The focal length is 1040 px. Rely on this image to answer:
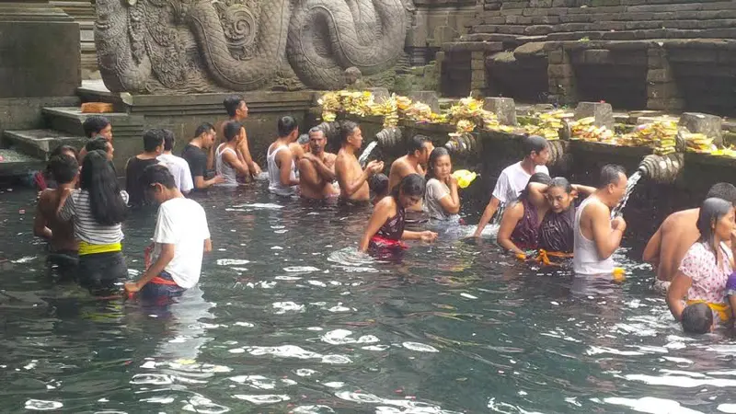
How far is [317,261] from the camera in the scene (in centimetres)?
989

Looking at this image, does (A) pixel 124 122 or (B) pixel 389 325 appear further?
(A) pixel 124 122

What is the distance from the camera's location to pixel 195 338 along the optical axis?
740 cm

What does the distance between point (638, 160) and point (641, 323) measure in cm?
286

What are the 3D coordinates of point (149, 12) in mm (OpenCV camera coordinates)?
(-3266, -2909, 15477)

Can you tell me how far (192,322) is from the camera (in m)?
7.76

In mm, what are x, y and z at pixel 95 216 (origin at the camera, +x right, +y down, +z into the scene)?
(-2198, 78, 8344)

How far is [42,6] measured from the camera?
54.5ft

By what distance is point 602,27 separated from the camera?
14391 millimetres

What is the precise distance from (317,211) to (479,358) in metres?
5.83

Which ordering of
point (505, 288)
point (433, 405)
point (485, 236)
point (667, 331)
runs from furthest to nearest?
point (485, 236)
point (505, 288)
point (667, 331)
point (433, 405)

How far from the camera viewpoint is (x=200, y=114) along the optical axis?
52.0ft

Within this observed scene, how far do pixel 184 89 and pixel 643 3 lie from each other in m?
6.86

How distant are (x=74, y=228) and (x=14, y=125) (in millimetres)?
8507

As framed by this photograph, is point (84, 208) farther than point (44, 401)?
Yes

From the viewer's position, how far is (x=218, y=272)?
945cm

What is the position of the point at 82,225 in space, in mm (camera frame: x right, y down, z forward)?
(-2322, 153, 8414)

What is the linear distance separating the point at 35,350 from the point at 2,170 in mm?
7826

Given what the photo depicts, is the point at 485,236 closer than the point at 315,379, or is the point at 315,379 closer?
the point at 315,379

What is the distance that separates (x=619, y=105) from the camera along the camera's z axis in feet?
47.5

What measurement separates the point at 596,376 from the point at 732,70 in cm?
690

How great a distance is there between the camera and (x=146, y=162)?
11516 mm

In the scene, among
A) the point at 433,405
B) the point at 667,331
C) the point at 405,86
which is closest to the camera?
the point at 433,405
